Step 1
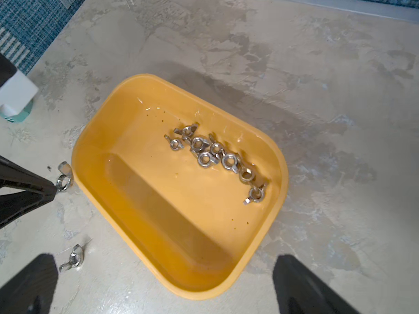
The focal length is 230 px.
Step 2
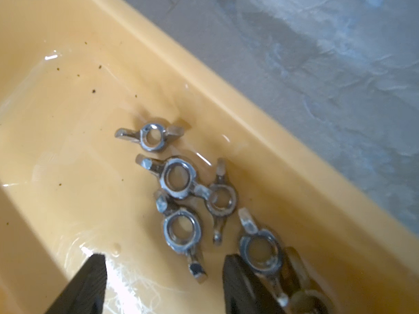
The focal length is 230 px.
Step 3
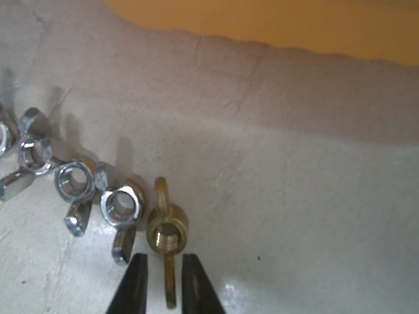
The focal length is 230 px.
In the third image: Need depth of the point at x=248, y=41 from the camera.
Measured from the camera, the point at x=248, y=41 is 10.7 cm away.

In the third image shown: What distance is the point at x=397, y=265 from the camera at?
In camera coordinates, the point at x=397, y=265 has a depth of 12.5 cm.

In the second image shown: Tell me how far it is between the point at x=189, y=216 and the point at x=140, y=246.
A straight line from the point at x=189, y=216 to the point at x=140, y=246 would be 3.3 cm long.

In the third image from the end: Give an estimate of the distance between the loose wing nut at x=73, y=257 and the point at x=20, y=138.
distance from the loose wing nut at x=73, y=257 to the point at x=20, y=138 is roughly 27.2 cm

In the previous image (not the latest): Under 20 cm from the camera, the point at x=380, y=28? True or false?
true

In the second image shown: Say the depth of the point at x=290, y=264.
The distance from the camera to the point at x=290, y=264 is 11.5 cm.

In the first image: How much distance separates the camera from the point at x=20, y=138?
From where the picture was taken, the point at x=20, y=138 is about 40.8 cm away.

